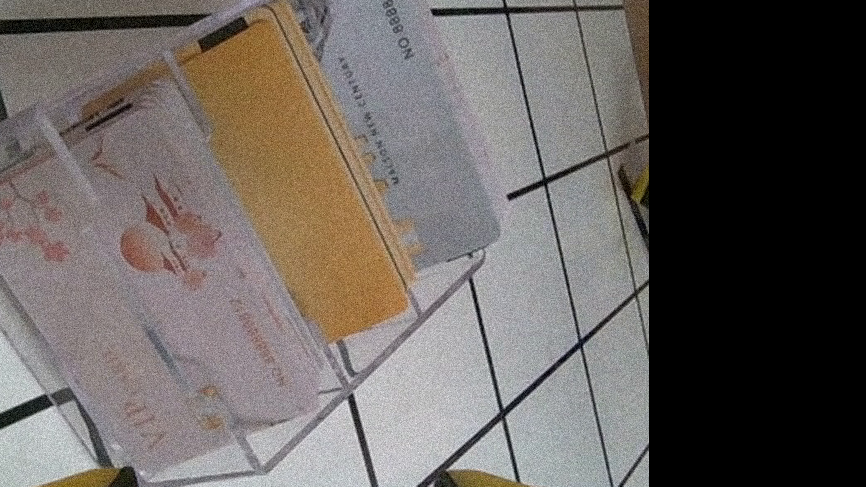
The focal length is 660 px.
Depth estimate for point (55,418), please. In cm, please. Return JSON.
{"result_cm": 17.0}

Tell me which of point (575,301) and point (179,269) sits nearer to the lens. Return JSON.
{"result": "point (179,269)"}

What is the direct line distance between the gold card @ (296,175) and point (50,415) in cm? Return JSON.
{"result_cm": 9.1}

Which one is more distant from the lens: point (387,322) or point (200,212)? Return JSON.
{"result": "point (387,322)"}

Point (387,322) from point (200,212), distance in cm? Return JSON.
{"result_cm": 6.9}

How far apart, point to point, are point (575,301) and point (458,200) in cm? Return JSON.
{"result_cm": 24.9}

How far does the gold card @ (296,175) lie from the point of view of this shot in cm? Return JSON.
{"result_cm": 16.7}

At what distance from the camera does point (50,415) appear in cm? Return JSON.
{"result_cm": 16.9}

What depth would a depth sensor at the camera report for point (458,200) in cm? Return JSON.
{"result_cm": 18.7}

